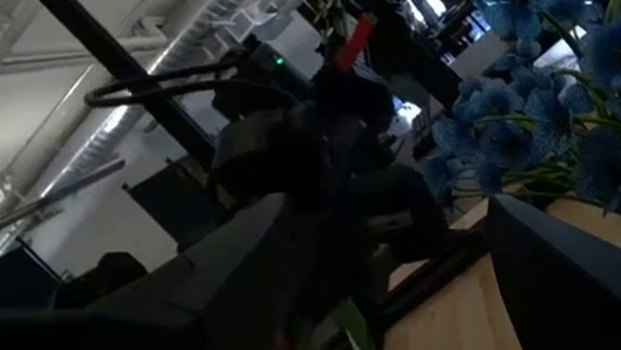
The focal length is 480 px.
What's the lateral misalignment of the small blue blossom at column 509, row 2 relative to the jaws, in centimetres?
right: 6.2
How much reach is still needed along the approach axis to get level with the small blue blossom at column 509, row 2, in centimetres?
12.5
Vertically, in the tool's frame, how far is it from the tool tip's line to the small blue blossom at column 509, row 2, in centimetres?
up: 3.4
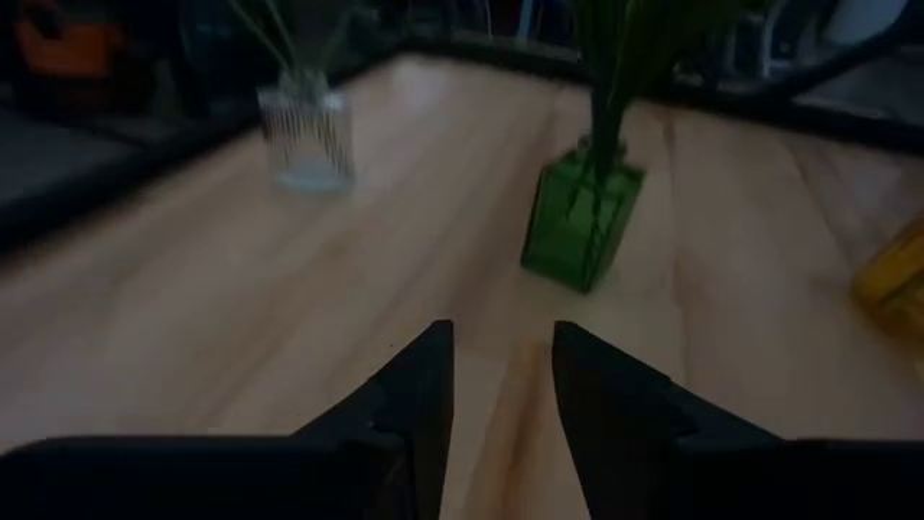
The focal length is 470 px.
What's the lateral misalignment of the green vase at column 582, row 210 relative to the jaws, in centimetres?
right: 6.0
How much reach is still needed along the approach axis to get level with the yellow vase at column 890, row 279, in centimetres?
18.8
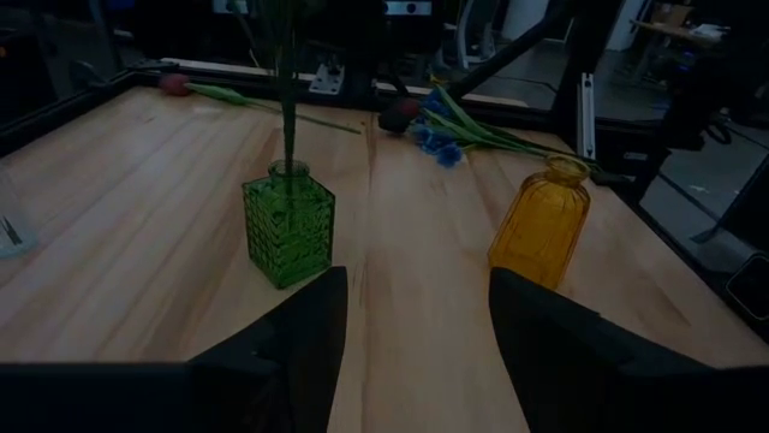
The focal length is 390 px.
What's the lateral misalignment of the yellow vase relative to the jaws, in centimetres?
right: 10.9
How much reach is still needed along the approach axis to get level with the yellow vase, in centimetres?
19.4
